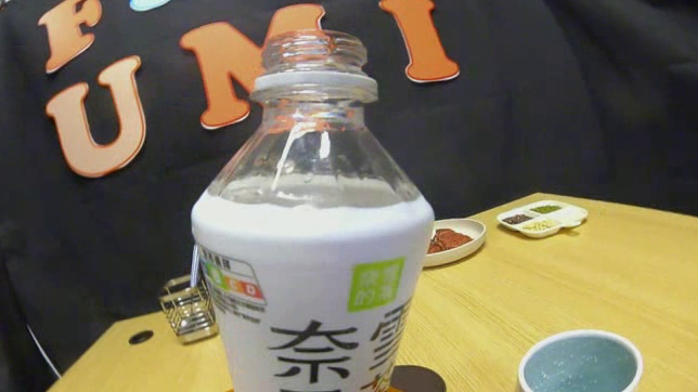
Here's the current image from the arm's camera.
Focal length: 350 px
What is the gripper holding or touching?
The gripper's fingers aren't clearly visible, so it's unclear whether it is holding the bottle right in front of it.
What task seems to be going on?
Possibly handling or pouring from a bottle.
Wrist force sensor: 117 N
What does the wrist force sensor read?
The wrist force sensor reads 117 N.
How far into the scene is the bottle seen at (312,292), counting from the camera?
67 millimeters
In three-dimensional space, how far apart are the bottle seen at (312,292) and the surface at (456,328)?
345 millimeters
Estimate the camera's range to the surface at (456,328).
354 millimeters
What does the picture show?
An open clear bottle with a white label stands close to the camera, with a blue-green cup, a dish of reddish-brown food and a divided tray on a wooden table in front of a black backdrop with orange letters.
Range to the surface at (41,152)?
629 millimeters
